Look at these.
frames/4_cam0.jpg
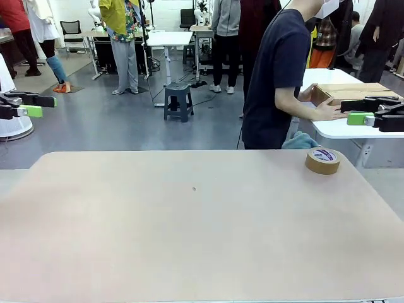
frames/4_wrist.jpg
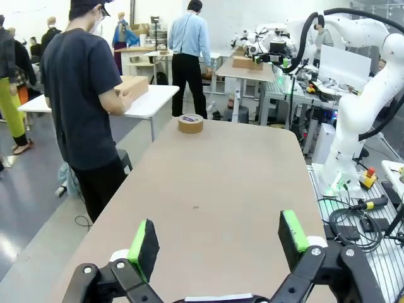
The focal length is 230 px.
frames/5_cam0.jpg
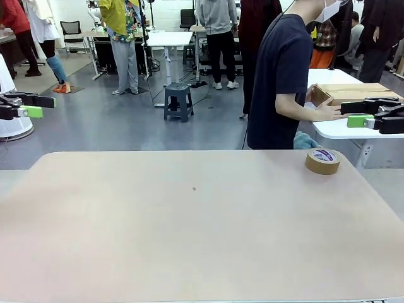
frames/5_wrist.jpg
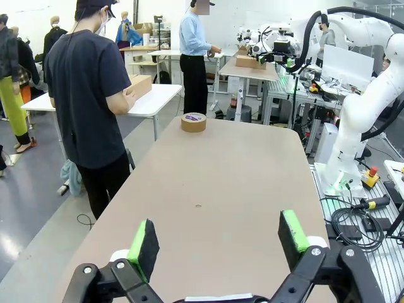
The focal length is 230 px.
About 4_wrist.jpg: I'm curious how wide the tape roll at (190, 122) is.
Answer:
105 mm or so.
